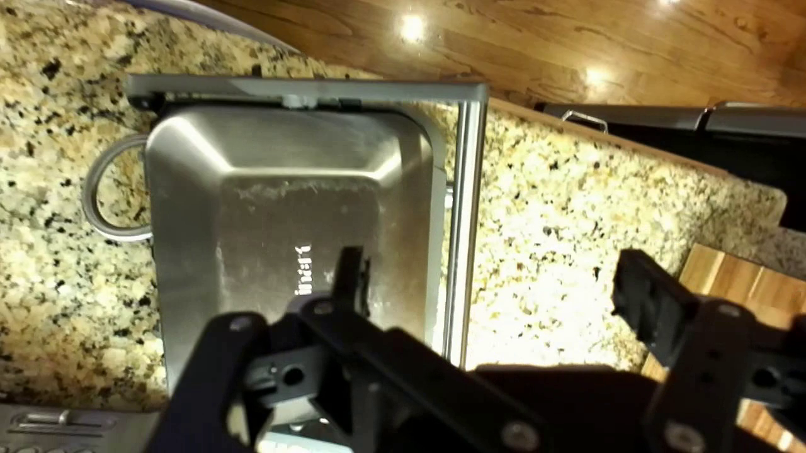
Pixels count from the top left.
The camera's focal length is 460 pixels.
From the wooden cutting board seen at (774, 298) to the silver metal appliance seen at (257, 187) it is 0.574m.
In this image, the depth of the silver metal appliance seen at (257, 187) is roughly 0.340m.
